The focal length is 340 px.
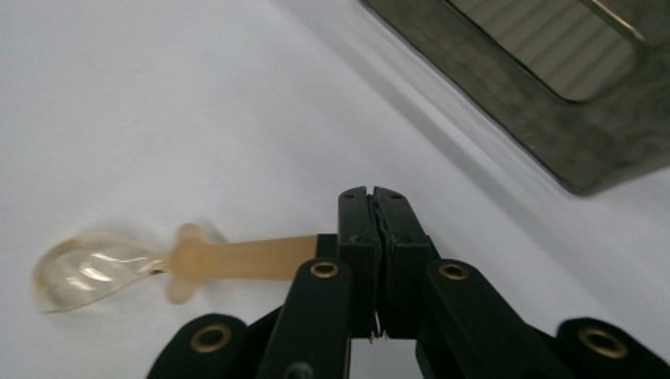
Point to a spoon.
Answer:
(196, 259)

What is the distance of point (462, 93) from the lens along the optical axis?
15.9 centimetres

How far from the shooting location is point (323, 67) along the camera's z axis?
0.159 m

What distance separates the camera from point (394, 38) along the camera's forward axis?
6.61 inches

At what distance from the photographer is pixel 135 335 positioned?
0.114 metres

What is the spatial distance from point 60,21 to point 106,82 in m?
0.043

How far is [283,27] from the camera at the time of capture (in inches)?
6.49

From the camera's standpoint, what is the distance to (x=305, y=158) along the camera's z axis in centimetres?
14.1

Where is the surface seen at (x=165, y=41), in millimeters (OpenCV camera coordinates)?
(-78, -68, 157)

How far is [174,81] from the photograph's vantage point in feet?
0.492

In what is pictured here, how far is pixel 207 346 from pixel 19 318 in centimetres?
10.5

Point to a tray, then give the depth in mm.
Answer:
(553,119), 130 mm

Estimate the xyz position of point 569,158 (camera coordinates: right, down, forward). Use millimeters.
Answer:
(94, -12, 136)

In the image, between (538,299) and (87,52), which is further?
(87,52)

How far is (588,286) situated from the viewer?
132 millimetres

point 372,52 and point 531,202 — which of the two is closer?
point 531,202

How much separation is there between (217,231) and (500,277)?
0.357 ft

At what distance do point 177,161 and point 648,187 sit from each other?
200 millimetres

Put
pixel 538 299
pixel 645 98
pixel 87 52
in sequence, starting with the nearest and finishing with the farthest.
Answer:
pixel 645 98
pixel 538 299
pixel 87 52
